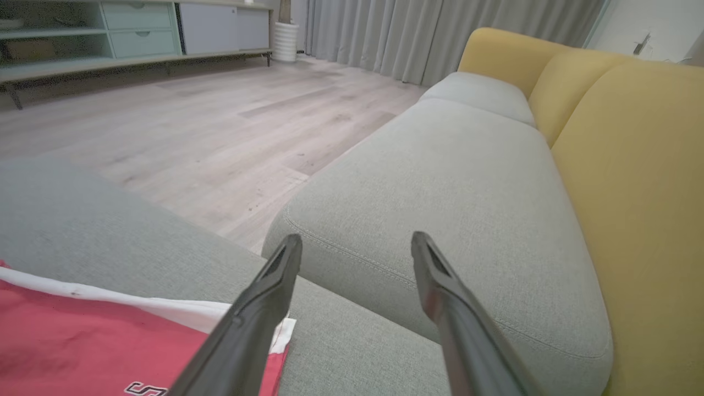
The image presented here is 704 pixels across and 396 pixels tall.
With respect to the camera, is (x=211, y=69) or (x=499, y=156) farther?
(x=211, y=69)

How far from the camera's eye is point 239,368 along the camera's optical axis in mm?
60

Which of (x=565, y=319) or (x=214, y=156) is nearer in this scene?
(x=565, y=319)

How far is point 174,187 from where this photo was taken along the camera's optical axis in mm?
996

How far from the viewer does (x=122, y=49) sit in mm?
1545

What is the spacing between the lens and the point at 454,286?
0.267 feet

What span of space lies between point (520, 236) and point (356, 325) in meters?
0.343

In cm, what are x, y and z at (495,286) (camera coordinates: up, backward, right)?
(-9.3, -37.5, 20.0)

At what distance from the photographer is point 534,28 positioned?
2463 millimetres

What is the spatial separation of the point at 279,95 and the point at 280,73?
26.32 inches

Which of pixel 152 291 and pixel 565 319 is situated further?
pixel 565 319

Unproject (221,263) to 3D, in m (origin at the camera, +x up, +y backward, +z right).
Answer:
(-0.051, -0.312, -0.151)

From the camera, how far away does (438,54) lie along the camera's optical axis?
9.526ft

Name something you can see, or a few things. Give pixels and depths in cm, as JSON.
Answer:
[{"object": "low cabinet", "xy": [138, 27], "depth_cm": 156.1}]

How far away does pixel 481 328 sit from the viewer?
0.068 metres

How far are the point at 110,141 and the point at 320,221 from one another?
51.41 inches

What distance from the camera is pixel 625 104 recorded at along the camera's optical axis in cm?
67.0

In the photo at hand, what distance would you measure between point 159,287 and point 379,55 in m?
3.566
